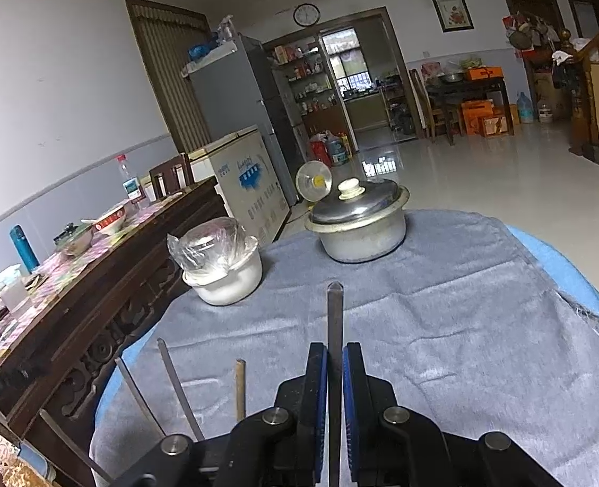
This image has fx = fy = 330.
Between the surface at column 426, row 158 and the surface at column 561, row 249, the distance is 225 centimeters.
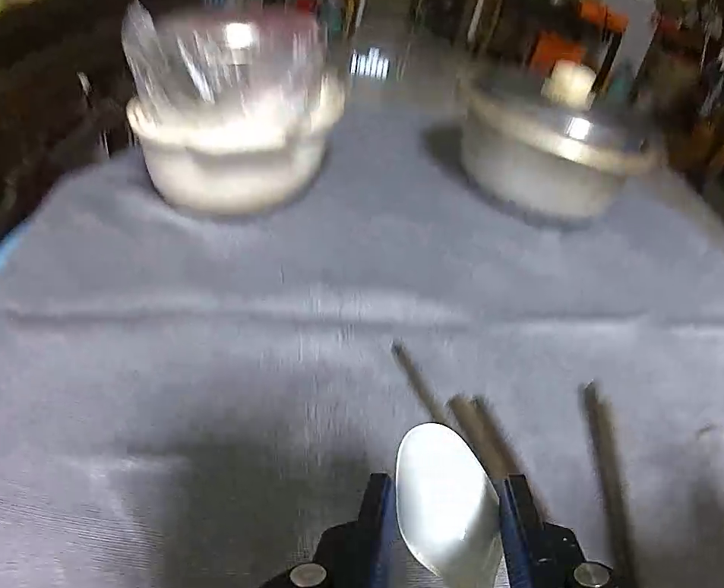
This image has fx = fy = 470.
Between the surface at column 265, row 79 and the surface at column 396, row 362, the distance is 22 centimeters.
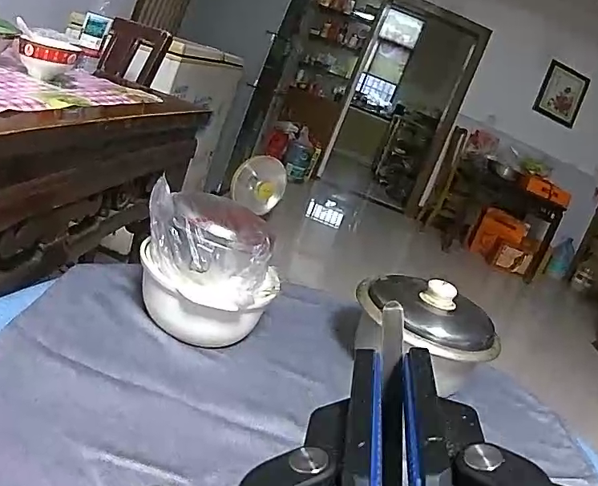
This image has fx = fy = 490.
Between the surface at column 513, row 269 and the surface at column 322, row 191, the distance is 187 centimeters.
